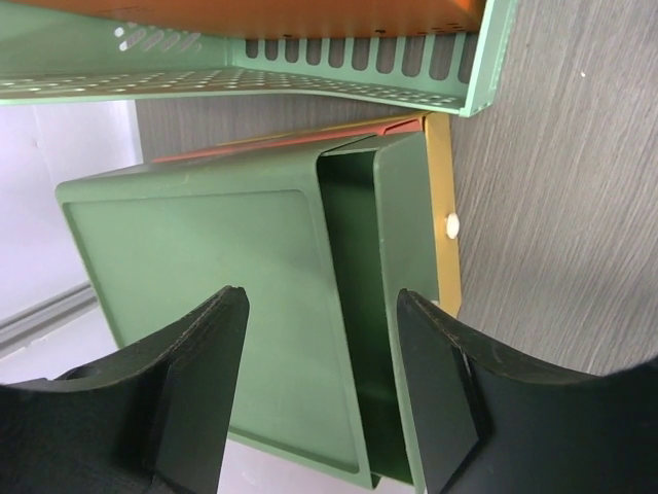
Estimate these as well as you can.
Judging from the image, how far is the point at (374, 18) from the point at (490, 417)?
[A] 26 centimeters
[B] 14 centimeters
A
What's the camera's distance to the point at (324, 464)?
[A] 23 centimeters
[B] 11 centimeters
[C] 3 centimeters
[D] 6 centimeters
A
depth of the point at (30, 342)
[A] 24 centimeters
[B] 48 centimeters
B
